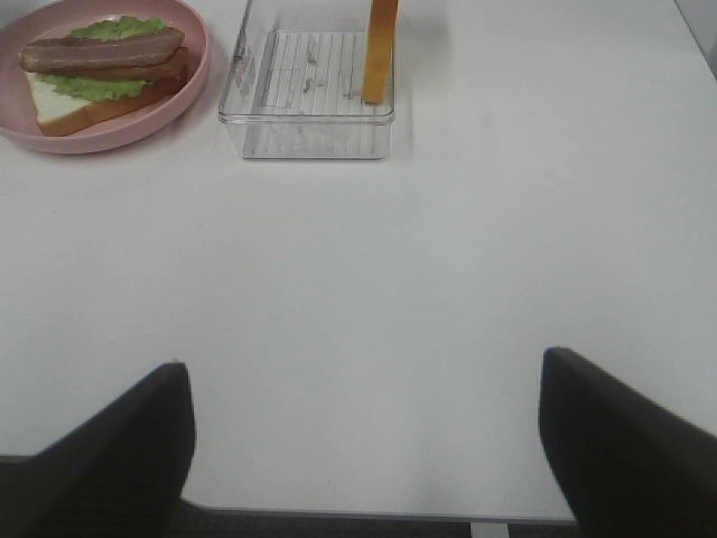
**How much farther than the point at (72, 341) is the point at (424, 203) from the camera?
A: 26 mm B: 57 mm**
B

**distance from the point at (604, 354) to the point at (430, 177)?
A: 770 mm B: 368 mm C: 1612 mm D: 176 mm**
D

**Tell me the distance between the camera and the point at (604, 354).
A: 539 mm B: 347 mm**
B

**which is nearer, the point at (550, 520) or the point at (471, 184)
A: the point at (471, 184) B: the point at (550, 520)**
B

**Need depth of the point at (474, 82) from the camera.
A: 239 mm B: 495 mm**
B

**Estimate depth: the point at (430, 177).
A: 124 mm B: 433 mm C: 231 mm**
B

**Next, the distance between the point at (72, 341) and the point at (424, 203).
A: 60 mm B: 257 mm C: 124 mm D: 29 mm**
B

